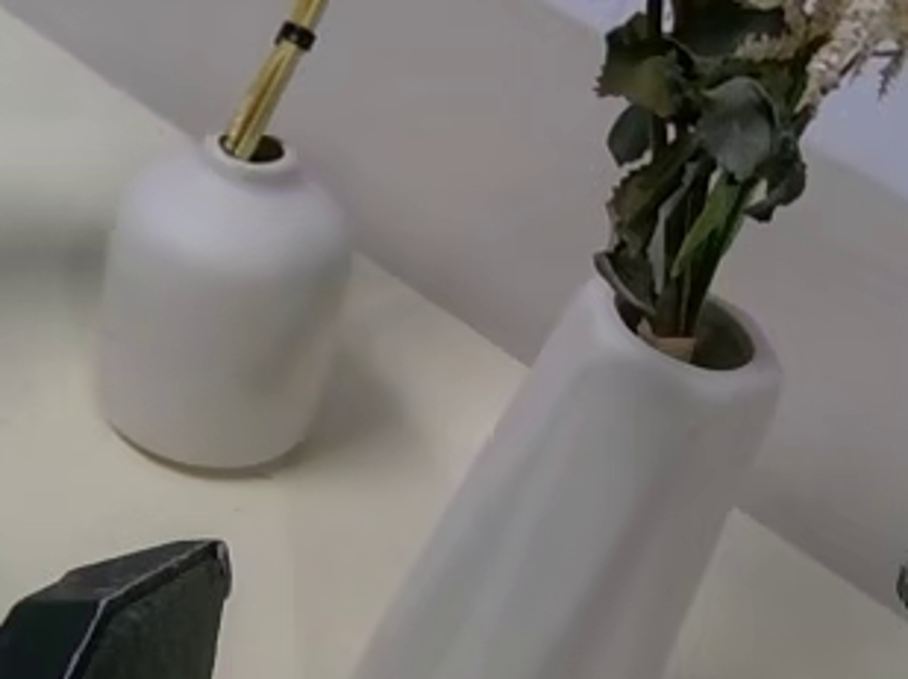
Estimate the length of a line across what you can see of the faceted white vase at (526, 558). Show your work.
Actual size: about 6.0 cm
Opposite edges: (442, 519), (676, 628)
Apparent size = sqrt((676 - 442)^2 + (628 - 519)^2) = 258 px
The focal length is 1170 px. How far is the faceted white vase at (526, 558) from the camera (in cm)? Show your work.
Distance from the camera = focal length * actual size / apparent size = 1170 * 6.0 / 258 = 27.2 cm
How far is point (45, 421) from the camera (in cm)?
37.4
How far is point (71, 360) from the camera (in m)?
0.40
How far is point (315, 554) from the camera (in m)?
0.37
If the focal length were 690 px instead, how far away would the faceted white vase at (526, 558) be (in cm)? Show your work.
Distance from the camera = focal length * actual size / apparent size = 690 * 6.0 / 258 = 16.0 cm
